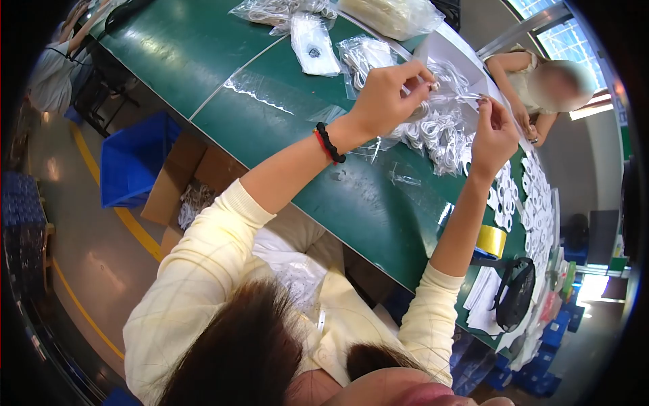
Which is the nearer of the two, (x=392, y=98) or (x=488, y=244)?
(x=392, y=98)

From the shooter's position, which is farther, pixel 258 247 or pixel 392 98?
pixel 258 247

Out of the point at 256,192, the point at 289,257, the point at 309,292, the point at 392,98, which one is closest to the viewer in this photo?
the point at 392,98

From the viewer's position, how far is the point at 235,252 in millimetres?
237

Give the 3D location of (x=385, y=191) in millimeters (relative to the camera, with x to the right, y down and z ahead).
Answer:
(115, -31, 360)

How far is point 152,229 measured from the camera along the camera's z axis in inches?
35.31

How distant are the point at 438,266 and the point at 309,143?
29.1cm

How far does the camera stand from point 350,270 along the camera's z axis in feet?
4.18

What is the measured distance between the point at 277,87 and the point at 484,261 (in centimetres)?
62.9

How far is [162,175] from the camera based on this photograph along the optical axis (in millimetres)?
649

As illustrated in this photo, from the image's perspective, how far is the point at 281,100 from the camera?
325 millimetres

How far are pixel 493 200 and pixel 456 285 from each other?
316mm

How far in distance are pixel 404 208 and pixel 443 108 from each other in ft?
0.79

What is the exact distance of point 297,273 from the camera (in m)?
0.46

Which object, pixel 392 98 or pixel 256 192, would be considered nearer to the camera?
pixel 392 98

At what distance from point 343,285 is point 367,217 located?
0.679 feet

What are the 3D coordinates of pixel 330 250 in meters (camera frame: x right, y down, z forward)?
(0.025, 0.117, 0.569)

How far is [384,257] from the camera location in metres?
0.36

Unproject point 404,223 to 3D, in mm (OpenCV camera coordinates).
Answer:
(158, 28, 371)

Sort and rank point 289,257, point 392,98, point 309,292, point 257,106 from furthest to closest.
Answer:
1. point 289,257
2. point 309,292
3. point 257,106
4. point 392,98

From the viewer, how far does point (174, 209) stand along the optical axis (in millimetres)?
807

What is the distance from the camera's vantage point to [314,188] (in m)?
0.33

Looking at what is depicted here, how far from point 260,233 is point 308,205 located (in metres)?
0.20
